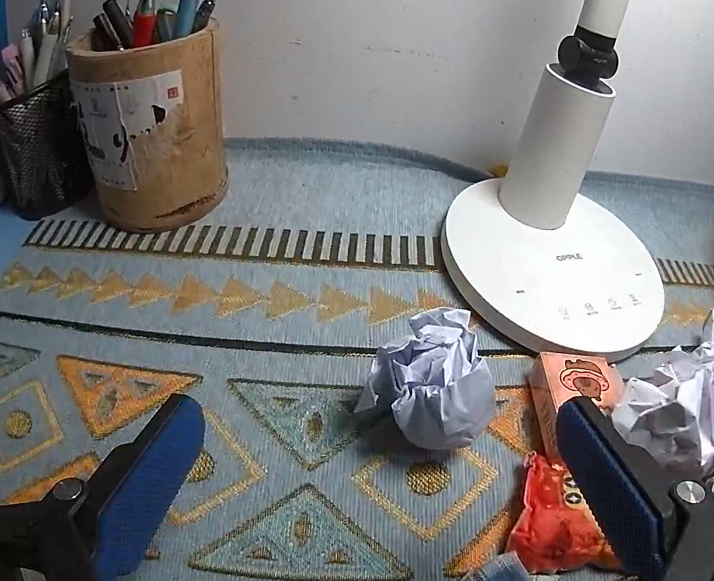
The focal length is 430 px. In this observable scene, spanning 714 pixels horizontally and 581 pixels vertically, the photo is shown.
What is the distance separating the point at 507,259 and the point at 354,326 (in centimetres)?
9.9

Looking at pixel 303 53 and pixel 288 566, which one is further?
pixel 303 53

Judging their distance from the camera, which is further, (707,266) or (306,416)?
(707,266)

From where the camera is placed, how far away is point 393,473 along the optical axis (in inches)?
6.88

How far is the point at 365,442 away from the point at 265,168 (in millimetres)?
218

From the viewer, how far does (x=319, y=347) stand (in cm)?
21.6

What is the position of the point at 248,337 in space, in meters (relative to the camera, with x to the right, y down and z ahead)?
(-0.055, 0.024, 0.215)

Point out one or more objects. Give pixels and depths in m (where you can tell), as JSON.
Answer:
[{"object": "black mesh pen cup", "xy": [34, 150]}, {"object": "small orange box", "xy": [575, 386], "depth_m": 0.180}, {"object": "bamboo pen holder", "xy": [150, 129], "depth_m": 0.209}]

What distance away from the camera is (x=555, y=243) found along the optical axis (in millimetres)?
259

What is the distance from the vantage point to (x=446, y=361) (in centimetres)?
15.2

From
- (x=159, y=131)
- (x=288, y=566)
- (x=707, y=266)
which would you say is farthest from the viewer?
(x=707, y=266)

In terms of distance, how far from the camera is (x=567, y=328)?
0.21 meters

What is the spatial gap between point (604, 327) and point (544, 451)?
3.36 inches

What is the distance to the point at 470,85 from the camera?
0.28 meters

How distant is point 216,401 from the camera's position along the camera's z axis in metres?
0.19

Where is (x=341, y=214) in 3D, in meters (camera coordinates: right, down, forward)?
(-0.010, -0.050, 0.284)

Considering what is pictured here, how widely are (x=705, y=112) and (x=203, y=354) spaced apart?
1.419ft

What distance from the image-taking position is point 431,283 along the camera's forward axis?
0.25m
